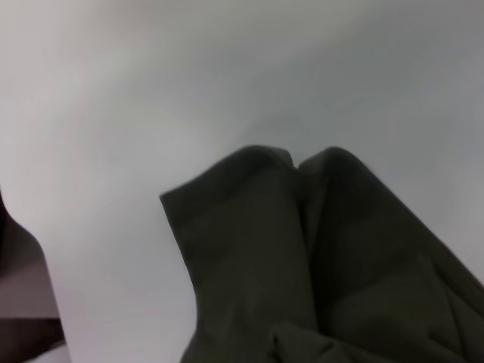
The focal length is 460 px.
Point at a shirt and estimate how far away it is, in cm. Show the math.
Position in the image: (302, 265)
Opposite edges: (181, 254), (453, 254)
Apparent size = 453 - 181 = 272 px
True size ≈ 17.4 cm
Distance = focal length · true size / apparent size = 460 · 17.4 / 272 = 29.4 cm
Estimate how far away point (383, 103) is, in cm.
31.8
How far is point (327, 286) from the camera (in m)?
0.287
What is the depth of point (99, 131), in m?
0.382
